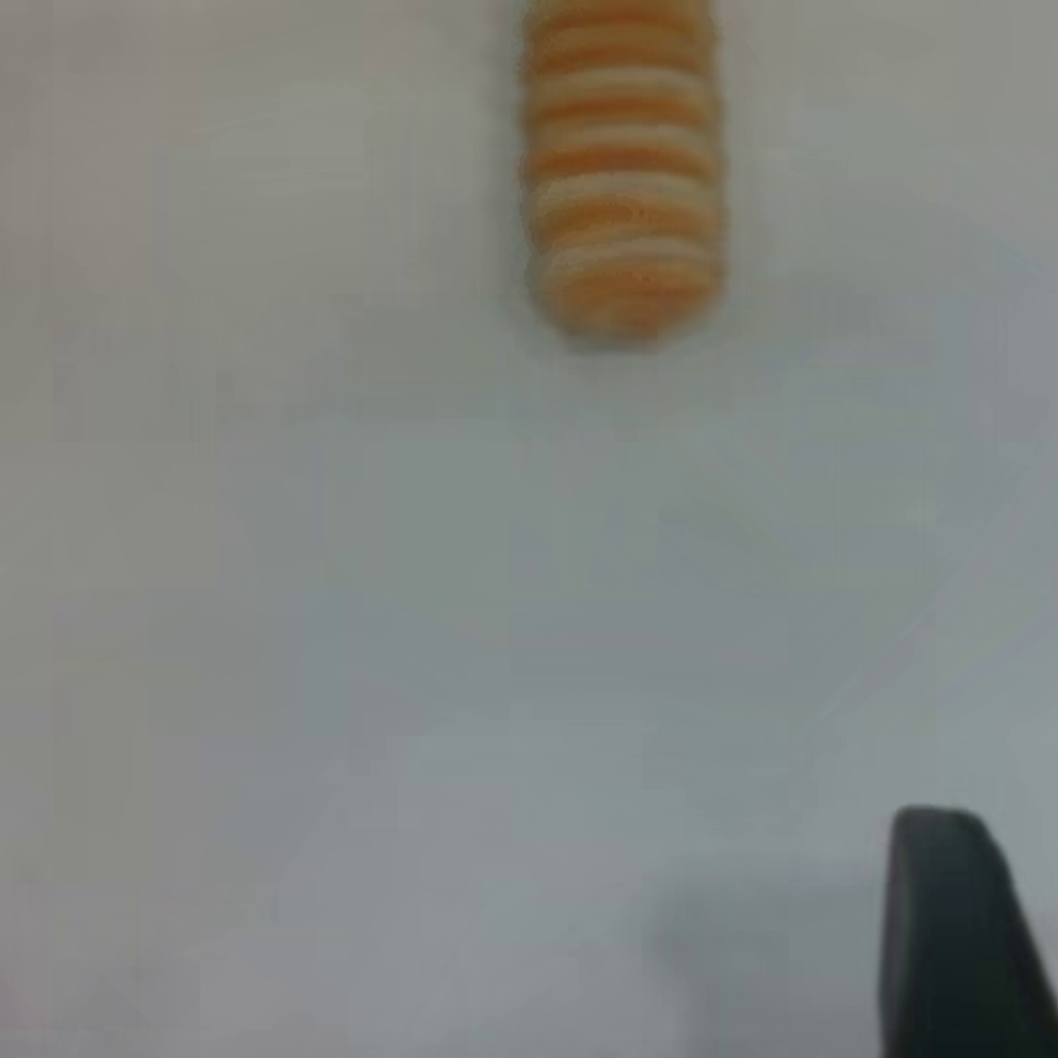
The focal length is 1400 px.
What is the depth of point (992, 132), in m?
0.480
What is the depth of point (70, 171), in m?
0.454
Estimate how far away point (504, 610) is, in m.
0.426
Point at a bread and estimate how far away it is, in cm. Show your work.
Position in the image: (622, 164)
Endpoints: (520, 175), (725, 169)
Size in the image = √((725 - 520)² + (175 - 169)²) = 205 px
True size ≈ 6.4 cm
Depth = focal length × true size / size in the image = 1400 × 6.4 / 205 = 43.7 cm
